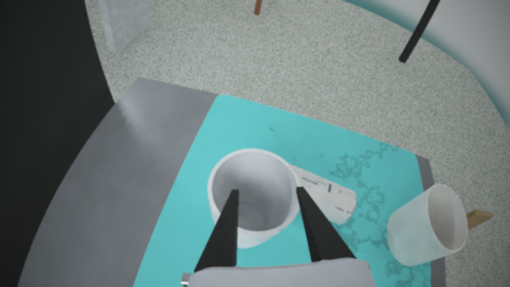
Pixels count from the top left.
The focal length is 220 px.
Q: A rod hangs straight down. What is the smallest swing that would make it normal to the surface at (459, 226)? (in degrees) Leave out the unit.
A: 90
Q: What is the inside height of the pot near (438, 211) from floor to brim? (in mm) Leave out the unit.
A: 92
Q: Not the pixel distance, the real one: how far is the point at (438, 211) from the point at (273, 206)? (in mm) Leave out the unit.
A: 309
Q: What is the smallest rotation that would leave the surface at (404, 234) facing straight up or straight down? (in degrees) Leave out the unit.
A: 90
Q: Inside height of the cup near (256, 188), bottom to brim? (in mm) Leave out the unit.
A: 120
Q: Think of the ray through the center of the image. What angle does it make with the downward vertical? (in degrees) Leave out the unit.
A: 37
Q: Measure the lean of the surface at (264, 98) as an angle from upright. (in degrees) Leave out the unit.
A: 90
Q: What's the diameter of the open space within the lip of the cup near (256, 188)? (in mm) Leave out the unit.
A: 77
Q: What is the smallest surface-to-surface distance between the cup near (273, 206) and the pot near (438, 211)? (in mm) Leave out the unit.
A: 198
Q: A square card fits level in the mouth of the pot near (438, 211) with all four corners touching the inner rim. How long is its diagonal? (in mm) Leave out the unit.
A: 108
